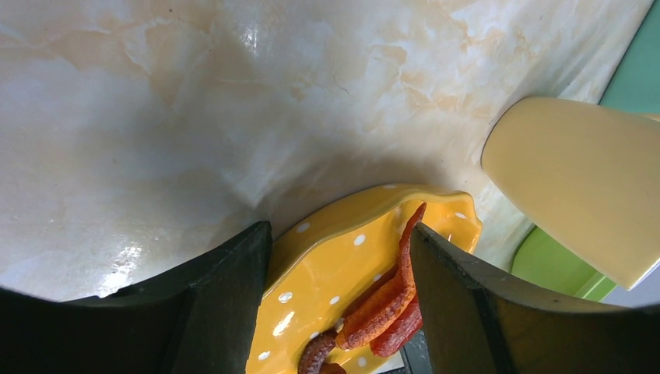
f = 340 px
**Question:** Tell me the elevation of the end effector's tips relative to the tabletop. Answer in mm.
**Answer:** around 19mm

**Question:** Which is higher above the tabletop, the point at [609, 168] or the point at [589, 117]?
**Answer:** the point at [609, 168]

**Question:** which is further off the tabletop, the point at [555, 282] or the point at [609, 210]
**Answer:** the point at [609, 210]

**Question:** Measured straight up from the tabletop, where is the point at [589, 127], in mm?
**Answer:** around 45mm

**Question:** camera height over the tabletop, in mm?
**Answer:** around 106mm

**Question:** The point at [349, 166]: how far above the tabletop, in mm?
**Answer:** around 0mm

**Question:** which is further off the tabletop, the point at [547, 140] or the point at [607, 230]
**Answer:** the point at [607, 230]

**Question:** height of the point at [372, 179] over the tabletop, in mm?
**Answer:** around 0mm

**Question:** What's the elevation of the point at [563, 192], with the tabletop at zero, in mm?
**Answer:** around 56mm

